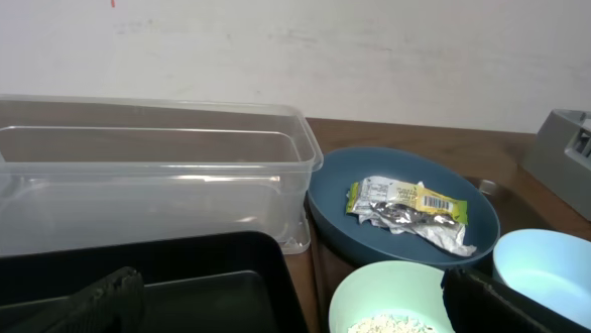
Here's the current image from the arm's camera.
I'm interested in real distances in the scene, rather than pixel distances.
point (441, 92) → point (535, 119) length: 232 mm.
range offset point (535, 119) behind point (388, 221): 327 mm.
depth at point (267, 185): 278 mm.
